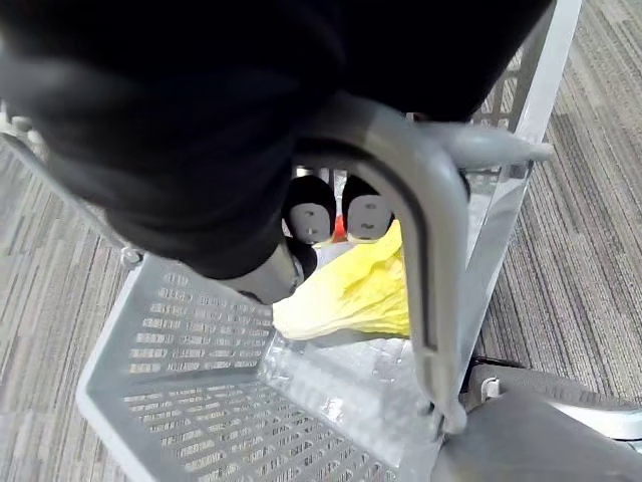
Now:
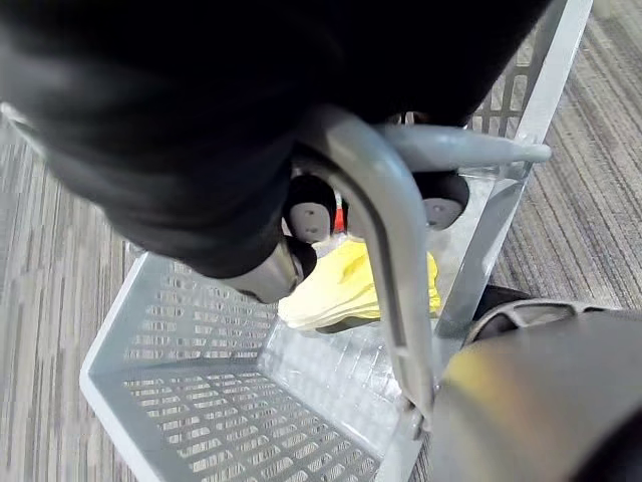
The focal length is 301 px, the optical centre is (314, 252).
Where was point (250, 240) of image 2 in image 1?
on the gripper
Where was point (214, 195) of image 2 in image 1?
on the gripper
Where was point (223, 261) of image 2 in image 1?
on the gripper
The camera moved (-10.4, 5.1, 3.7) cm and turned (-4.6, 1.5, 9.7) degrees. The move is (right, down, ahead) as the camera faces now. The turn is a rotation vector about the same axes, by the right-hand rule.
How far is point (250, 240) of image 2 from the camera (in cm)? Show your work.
Same point in image 1: it moves with the camera, so can't triangulate
Depth: about 7.2 cm
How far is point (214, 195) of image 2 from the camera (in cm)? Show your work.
Same point in image 1: it moves with the camera, so can't triangulate
Depth: about 5.5 cm
